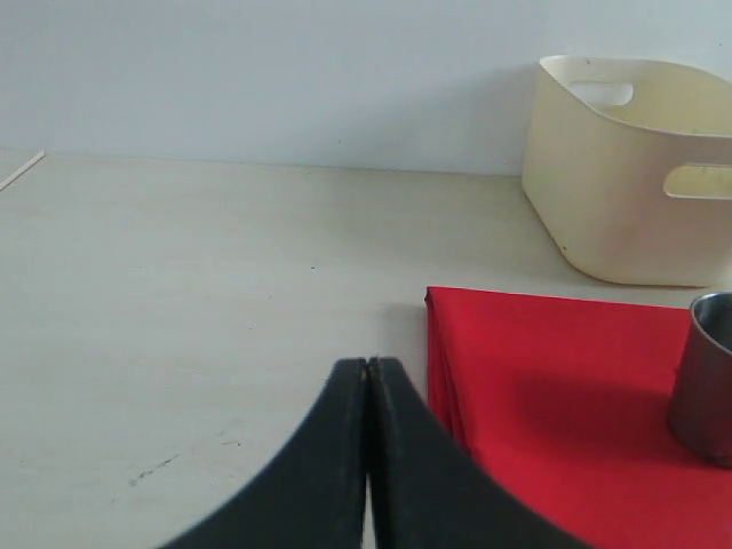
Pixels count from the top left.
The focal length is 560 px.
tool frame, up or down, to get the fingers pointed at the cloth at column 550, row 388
down
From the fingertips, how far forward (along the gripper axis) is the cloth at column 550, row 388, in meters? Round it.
0.20
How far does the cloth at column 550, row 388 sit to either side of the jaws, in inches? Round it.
4 right
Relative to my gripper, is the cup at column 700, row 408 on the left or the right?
right
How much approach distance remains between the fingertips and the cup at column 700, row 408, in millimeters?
156
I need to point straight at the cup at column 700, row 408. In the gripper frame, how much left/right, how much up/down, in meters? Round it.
0.18 right, 0.12 down
